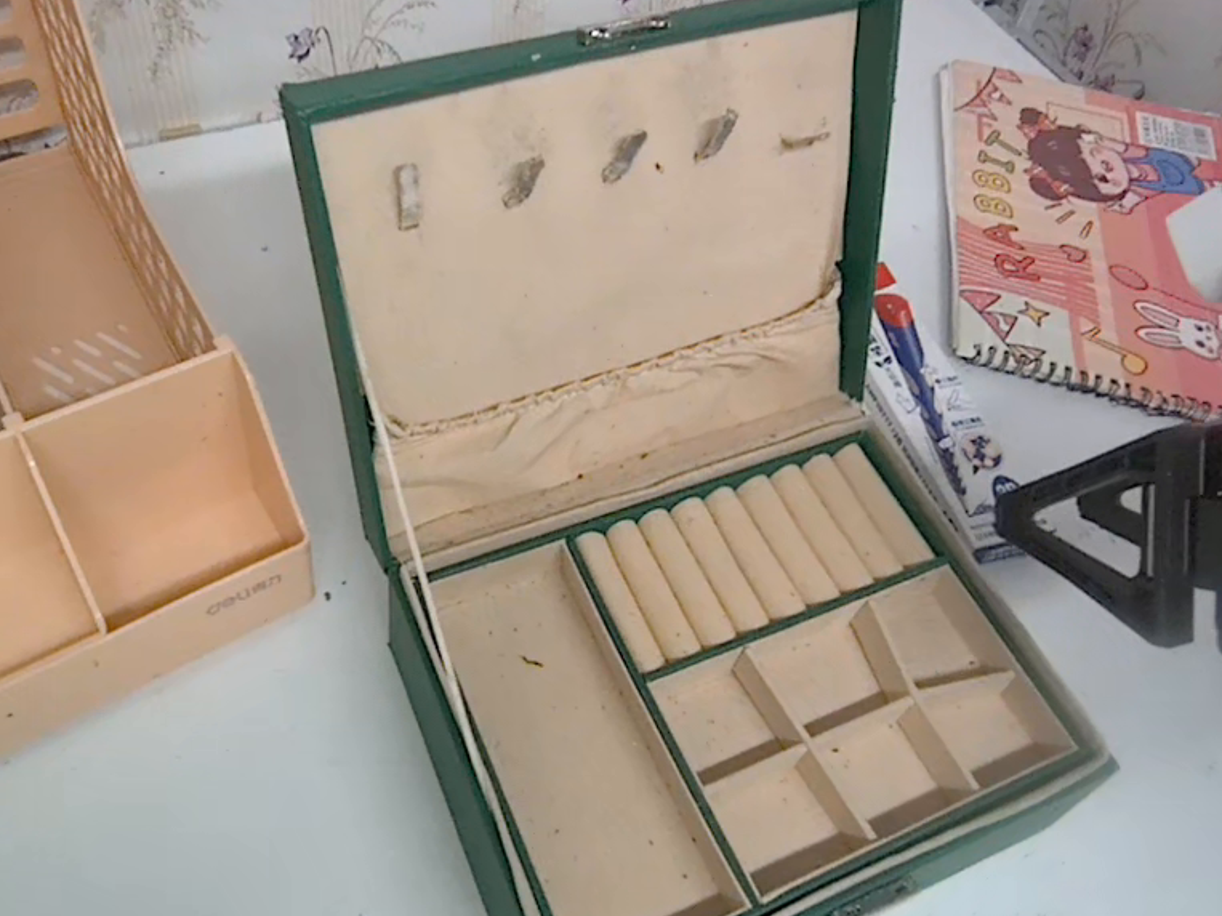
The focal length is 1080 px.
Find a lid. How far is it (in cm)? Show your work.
Pixel: (593, 210)
Endpoints: (586, 29), (673, 477)
Apparent span = √((673 − 586)² + (477 − 29)²) = 456 px
Actual span ≈ 17.5 cm
Depth = focal length × actual span / apparent span = 1080 × 17.5 / 456 = 41.4 cm
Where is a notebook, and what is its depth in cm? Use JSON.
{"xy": [1073, 170], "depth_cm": 70.4}
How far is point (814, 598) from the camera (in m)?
0.433
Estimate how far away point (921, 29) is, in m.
0.801
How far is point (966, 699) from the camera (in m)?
0.420
